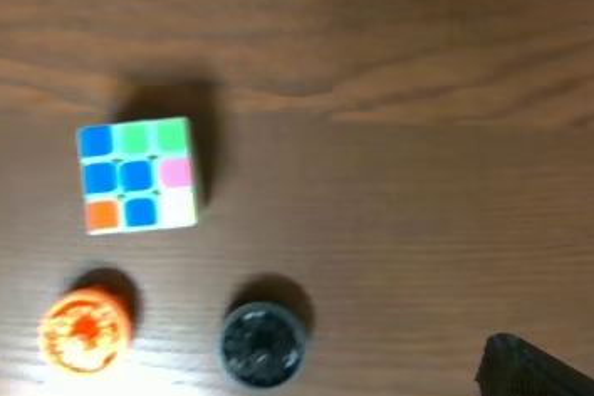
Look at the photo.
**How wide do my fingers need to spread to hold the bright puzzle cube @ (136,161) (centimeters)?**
approximately 5.7 centimeters

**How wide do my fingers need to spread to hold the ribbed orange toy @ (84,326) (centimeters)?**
approximately 5.1 centimeters

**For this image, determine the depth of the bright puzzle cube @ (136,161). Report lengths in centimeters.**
approximately 27.9 centimeters

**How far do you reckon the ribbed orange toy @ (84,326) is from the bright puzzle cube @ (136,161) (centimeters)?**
approximately 10.7 centimeters

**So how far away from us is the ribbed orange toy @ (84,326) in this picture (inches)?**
approximately 12.4 inches

